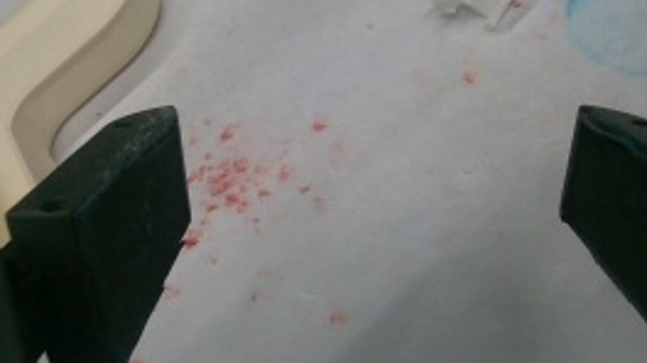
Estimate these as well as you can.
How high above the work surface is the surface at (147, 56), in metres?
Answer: 0.000
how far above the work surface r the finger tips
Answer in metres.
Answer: 0.035
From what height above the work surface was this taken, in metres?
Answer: 0.122
